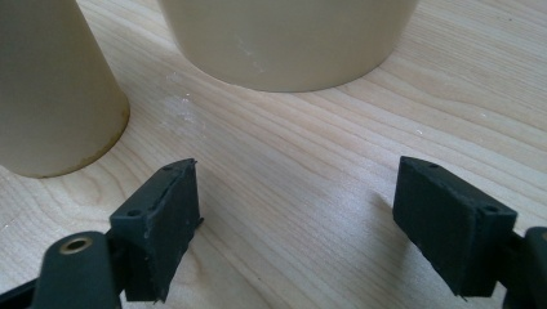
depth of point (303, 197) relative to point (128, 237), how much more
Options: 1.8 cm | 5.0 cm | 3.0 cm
5.0 cm
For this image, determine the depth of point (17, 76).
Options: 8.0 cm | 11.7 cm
8.0 cm
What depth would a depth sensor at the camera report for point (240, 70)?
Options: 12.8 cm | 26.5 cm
12.8 cm
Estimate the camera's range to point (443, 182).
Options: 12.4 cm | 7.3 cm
7.3 cm
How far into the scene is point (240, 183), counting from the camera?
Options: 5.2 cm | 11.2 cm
11.2 cm
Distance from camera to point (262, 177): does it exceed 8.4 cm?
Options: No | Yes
Yes
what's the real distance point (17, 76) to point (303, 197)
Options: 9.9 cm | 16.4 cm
9.9 cm
